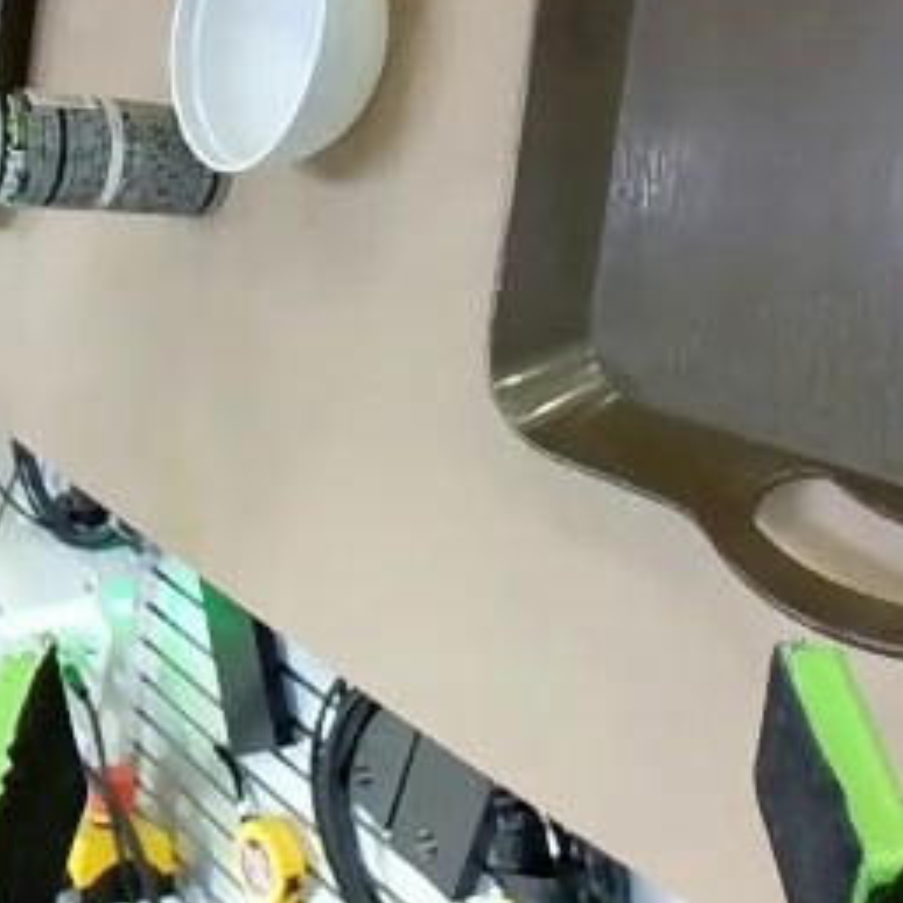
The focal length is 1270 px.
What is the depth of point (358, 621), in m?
0.49
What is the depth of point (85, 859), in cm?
87.7
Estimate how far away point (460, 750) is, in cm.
44.1
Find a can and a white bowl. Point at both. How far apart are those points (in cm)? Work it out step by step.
Can: pixel (26, 152), depth ≈ 51.5 cm
White bowl: pixel (253, 26), depth ≈ 52.9 cm
Offset across the image ≈ 10.9 cm
Depth offset = 52.9 - 51.5 = 1.4 cm
Distance = sqrt(offset across the image^2 + depth offset^2) = sqrt(10.9^2 + 1.4^2) = 11.0 cm
